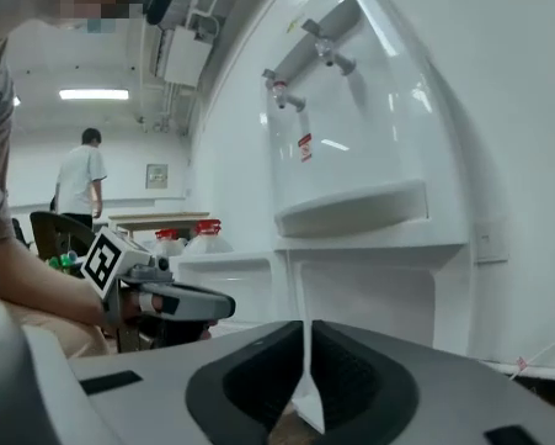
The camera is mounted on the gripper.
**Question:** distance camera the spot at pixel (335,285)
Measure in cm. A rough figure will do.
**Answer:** Approximately 37 centimetres.

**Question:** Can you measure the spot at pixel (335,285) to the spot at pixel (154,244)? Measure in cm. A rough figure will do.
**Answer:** That's roughly 108 centimetres.

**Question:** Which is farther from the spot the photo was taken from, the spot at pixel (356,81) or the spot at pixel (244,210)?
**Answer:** The spot at pixel (244,210) is further away.

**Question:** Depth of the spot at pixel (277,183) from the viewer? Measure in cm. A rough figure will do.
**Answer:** 34 centimetres.

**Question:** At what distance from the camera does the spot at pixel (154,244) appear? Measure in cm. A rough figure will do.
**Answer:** Its depth is about 104 centimetres.

